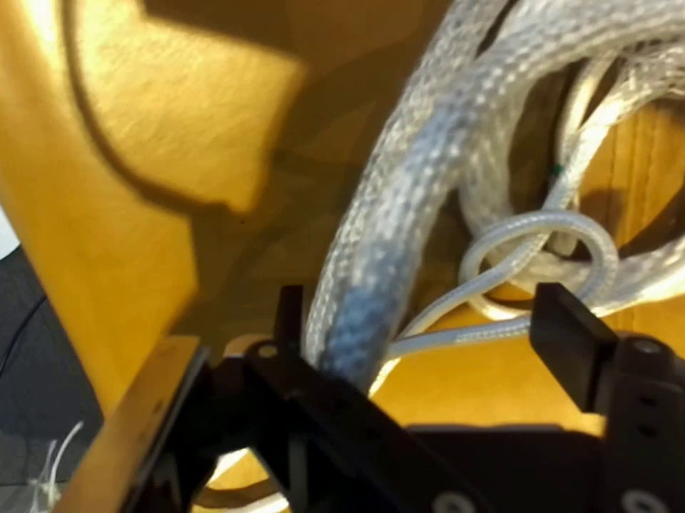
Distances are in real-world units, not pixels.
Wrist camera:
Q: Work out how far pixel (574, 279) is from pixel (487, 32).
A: I get 89 mm.
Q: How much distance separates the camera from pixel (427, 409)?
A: Estimated at 220 mm.
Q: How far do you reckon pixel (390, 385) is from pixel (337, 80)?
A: Around 123 mm.
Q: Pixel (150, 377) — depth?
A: It's about 104 mm away.
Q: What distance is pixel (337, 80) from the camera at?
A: Approximately 159 mm.
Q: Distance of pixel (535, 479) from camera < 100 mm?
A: Yes
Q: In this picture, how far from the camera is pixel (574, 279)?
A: Somewhere near 185 mm.
